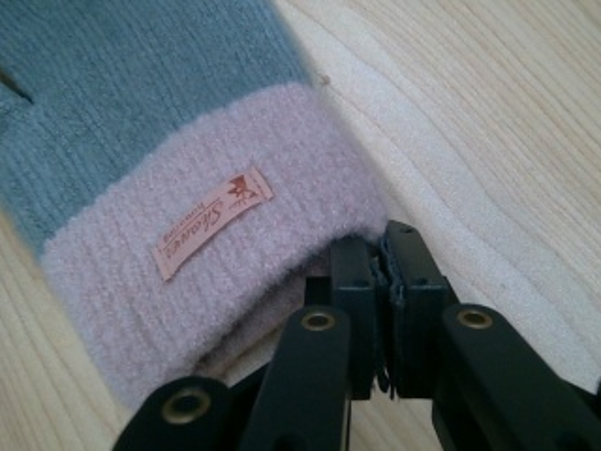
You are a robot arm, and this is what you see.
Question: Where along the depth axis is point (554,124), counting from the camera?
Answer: 135 mm

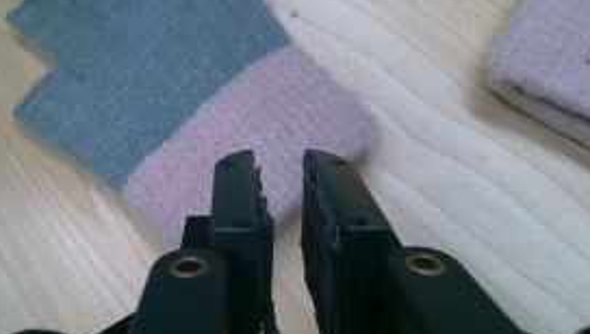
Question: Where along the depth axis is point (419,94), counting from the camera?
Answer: 182 mm

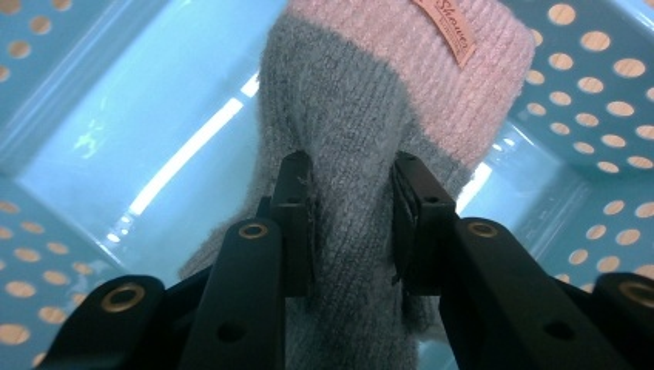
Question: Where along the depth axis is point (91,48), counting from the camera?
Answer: 172 mm

